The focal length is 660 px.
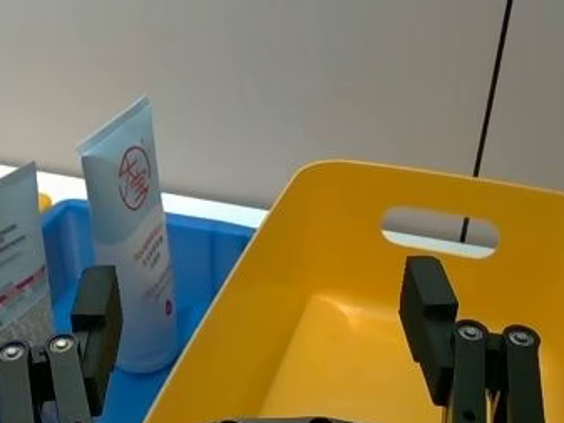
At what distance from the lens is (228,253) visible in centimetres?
47.4

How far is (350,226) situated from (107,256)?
0.18 metres

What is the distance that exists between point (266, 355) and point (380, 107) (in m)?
0.23

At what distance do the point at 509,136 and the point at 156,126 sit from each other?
309 millimetres

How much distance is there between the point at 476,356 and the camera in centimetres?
15.3

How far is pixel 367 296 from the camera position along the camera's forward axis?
500 millimetres

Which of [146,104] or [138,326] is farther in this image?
[138,326]

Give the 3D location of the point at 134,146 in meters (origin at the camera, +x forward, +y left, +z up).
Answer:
(0.363, 0.082, 0.036)

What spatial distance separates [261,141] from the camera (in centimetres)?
59.2

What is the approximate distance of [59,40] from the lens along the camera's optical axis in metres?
0.59

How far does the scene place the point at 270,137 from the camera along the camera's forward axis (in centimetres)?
58.8

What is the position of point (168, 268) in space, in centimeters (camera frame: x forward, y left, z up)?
(42.1, 7.4, -3.7)

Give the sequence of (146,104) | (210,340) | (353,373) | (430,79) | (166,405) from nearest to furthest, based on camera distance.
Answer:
1. (166,405)
2. (210,340)
3. (146,104)
4. (353,373)
5. (430,79)

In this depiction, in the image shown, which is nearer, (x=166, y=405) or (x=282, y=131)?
(x=166, y=405)

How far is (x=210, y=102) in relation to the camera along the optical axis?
58.4 centimetres

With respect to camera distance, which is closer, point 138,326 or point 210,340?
point 210,340

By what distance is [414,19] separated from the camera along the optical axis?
1.625 feet

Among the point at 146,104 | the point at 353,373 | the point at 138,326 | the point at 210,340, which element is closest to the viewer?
the point at 210,340

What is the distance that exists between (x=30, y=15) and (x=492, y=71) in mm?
400

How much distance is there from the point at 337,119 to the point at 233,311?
0.875 ft

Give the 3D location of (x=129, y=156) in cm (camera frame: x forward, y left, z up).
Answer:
(36.0, 8.5, 3.1)

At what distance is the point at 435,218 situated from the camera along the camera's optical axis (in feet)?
1.92

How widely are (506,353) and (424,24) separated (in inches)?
15.18
